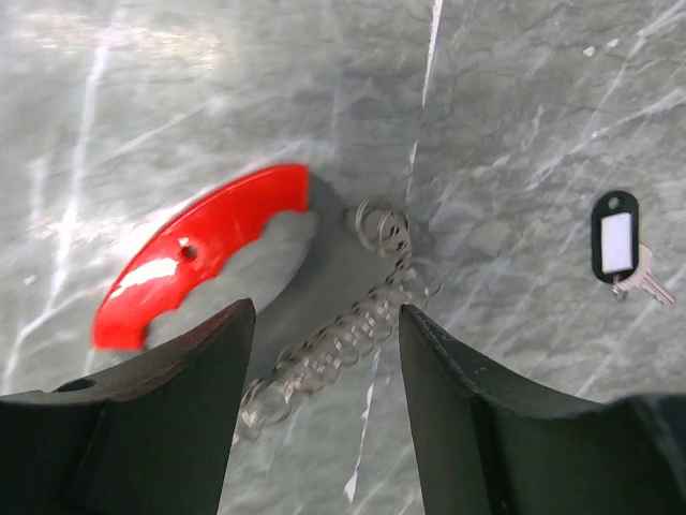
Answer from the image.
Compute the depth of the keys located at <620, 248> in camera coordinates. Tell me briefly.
Approximately 0.208 m.
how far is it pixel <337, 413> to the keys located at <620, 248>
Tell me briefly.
The distance is about 0.168 m.
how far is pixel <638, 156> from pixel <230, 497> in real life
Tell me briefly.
It comes to 0.278 m.
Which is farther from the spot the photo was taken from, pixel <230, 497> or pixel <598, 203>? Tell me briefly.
Looks like pixel <230, 497>.
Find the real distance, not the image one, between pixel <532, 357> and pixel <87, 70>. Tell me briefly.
My estimate is 0.247 m.
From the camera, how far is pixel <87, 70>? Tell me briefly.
Looks like 0.149 m.
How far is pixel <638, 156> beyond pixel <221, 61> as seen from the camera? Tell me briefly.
Around 0.042 m deeper.
